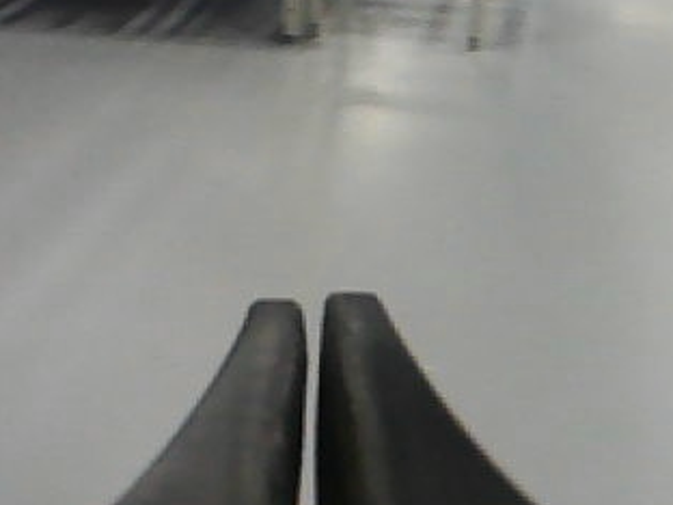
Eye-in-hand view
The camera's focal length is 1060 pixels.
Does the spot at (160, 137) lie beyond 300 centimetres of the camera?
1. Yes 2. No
2
